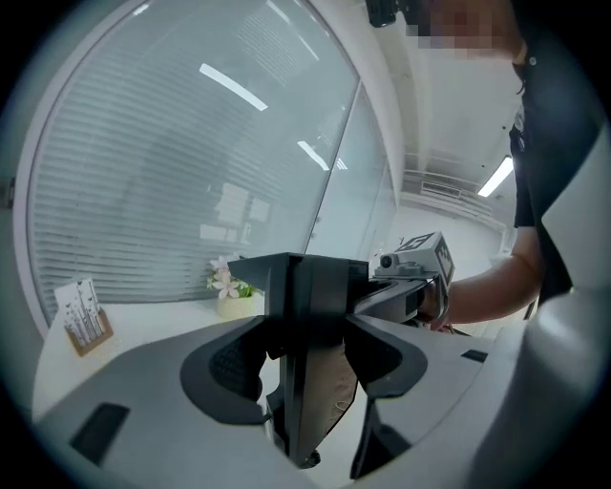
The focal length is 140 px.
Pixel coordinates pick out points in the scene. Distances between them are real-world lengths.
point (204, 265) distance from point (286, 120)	62.4 centimeters
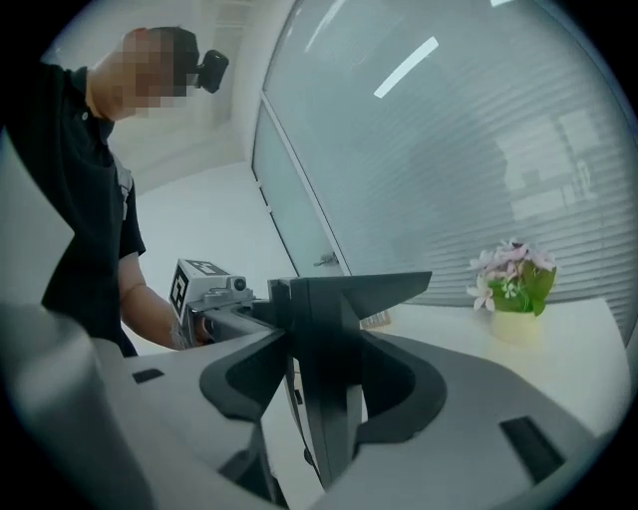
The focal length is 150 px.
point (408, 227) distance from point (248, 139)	169.3 centimeters
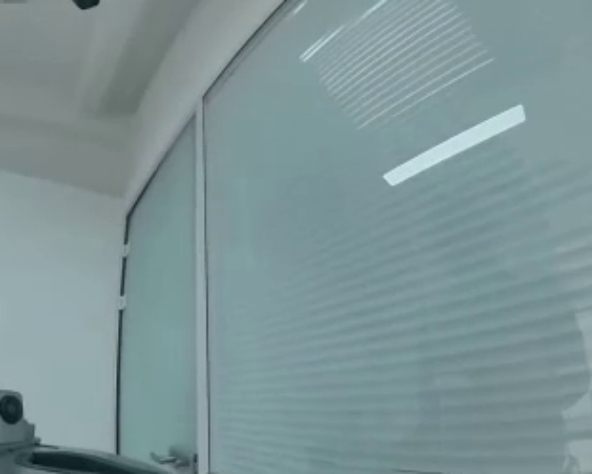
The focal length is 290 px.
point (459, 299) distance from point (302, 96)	57.6 centimeters
